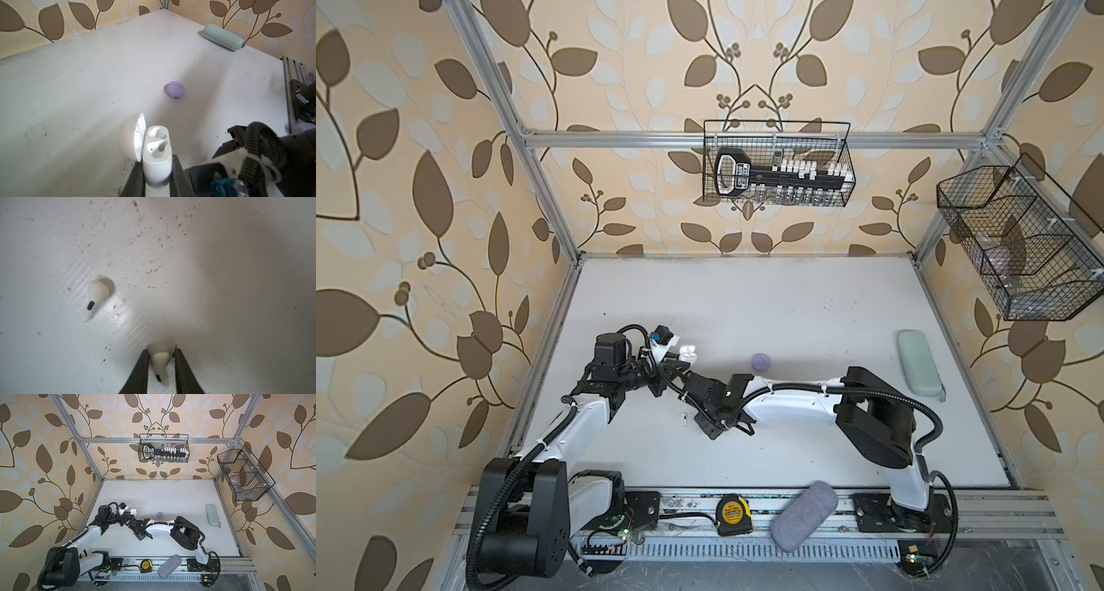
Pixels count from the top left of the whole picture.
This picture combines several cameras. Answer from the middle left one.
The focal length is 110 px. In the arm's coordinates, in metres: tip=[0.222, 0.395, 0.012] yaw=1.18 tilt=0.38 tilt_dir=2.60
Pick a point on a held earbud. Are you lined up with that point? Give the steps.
Held earbud: at (159, 364)
Going straight down, the gripper lands at: (160, 355)
Error right in the picture ≈ -0.001 m
Error up in the picture ≈ -0.007 m
Picture right, in the arm's axes = (cos(yaw), sin(yaw)) = (cos(1.18), sin(1.18)) = (0.381, 0.925)
Picture up, in the arm's axes = (-sin(yaw), cos(yaw)) = (-0.925, 0.381)
Move = error right × picture right + error up × picture up = -0.001 × (0.381, 0.925) + (-0.007) × (-0.925, 0.381) = (0.006, -0.004) m
Goal = tip + move = (0.222, 0.395) + (0.006, -0.004) = (0.228, 0.391) m
Length of the move = √(0.006² + (-0.004)²) = 0.007 m
Lined up (within 0.02 m)? 0.007 < 0.02, so yes
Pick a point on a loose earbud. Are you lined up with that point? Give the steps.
Loose earbud: at (95, 297)
Going straight down, the gripper lands at: (160, 355)
Error right in the picture ≈ -0.045 m
Error up in the picture ≈ 0.049 m
Picture right, in the arm's axes = (cos(yaw), sin(yaw)) = (cos(1.18), sin(1.18)) = (0.381, 0.925)
Picture up, in the arm's axes = (-sin(yaw), cos(yaw)) = (-0.925, 0.381)
Move = error right × picture right + error up × picture up = -0.045 × (0.381, 0.925) + 0.049 × (-0.925, 0.381) = (-0.062, -0.023) m
Goal = tip + move = (0.222, 0.395) + (-0.062, -0.023) = (0.160, 0.372) m
Length of the move = √((-0.062)² + (-0.023)²) = 0.066 m
Lined up (within 0.02 m)? 0.066 ≥ 0.02, so no
